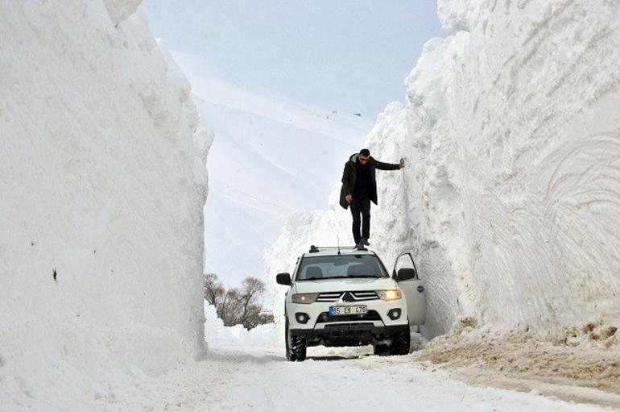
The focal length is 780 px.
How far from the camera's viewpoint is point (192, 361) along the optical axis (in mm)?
10930

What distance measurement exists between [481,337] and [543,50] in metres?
3.85

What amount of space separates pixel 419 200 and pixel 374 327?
5342 mm

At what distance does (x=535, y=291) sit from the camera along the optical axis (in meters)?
8.63

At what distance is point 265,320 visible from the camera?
7412 centimetres

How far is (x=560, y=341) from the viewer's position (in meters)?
7.34

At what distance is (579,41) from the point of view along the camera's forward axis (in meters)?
7.00

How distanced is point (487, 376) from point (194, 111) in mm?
10698

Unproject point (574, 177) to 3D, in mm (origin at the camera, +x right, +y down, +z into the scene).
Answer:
(2443, -260, 7223)

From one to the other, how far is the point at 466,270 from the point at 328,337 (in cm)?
329

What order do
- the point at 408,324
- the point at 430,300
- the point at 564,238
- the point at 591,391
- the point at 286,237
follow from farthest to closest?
the point at 286,237
the point at 430,300
the point at 408,324
the point at 564,238
the point at 591,391

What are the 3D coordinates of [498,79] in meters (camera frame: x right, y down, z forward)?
(2.30, -1.55, 9.59)

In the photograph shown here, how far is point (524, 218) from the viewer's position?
8836 mm

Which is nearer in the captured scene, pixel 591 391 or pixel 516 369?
pixel 591 391

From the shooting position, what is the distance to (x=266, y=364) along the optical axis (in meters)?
10.2

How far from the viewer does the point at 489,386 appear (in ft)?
18.5

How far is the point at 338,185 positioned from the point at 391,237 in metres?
14.4

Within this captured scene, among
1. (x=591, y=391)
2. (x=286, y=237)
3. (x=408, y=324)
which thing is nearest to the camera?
(x=591, y=391)

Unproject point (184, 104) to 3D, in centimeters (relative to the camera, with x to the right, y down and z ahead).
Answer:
(-242, -196, 1513)

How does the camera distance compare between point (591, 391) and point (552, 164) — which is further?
point (552, 164)

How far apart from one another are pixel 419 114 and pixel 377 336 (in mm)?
5576

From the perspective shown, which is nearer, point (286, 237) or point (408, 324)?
point (408, 324)

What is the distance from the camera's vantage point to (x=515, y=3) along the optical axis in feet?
28.5
